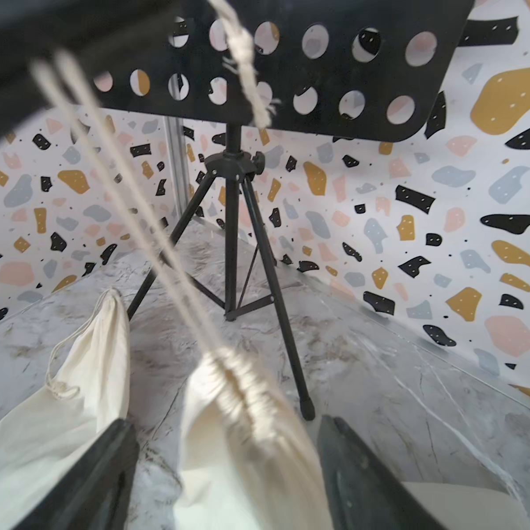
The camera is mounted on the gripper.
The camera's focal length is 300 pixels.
To bring the tool in line with the drawstring located at <64, 392>, nudge it left.
Straight-line range from the fingertips to the bag located at <46, 433>: 0.34 m.
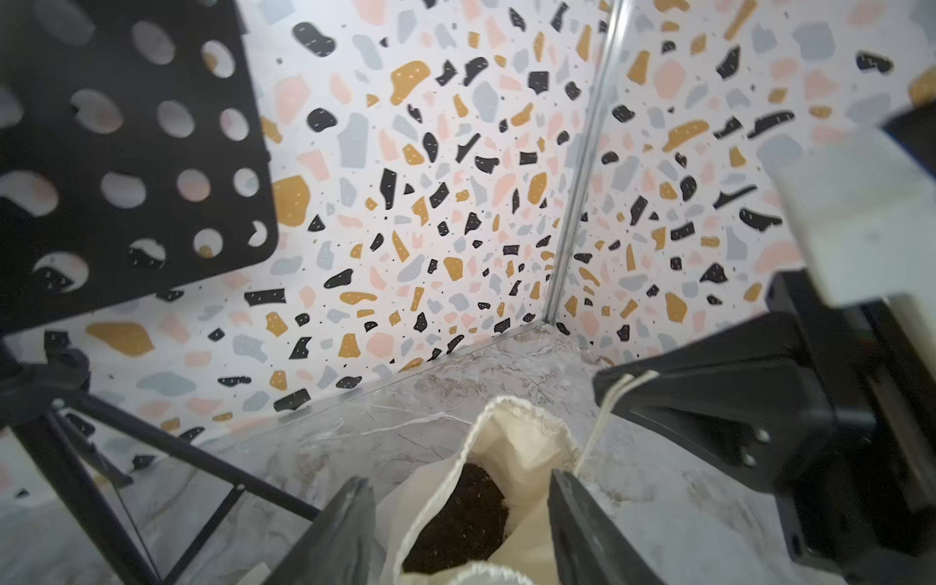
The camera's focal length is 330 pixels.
To bring the tool in line with the white drawstring, nudge it right.
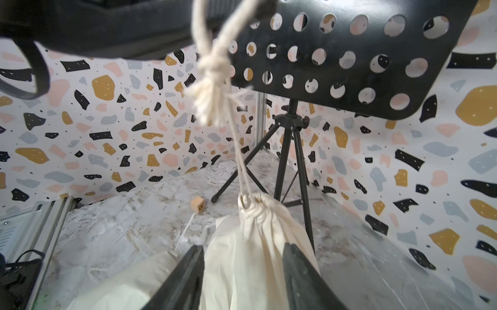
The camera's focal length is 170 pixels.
To bring the tool in line with the small wooden block, nudge it left.
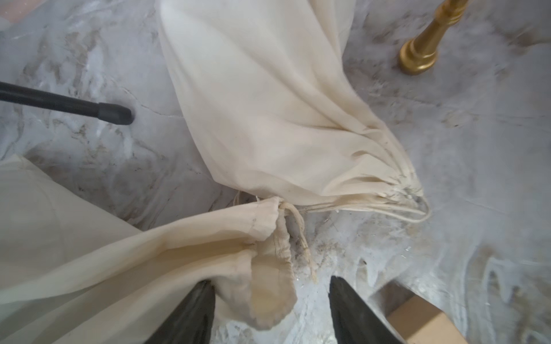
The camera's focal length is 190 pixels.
To bring the tool in line with the bag located at <289, 138>, nudge it right.
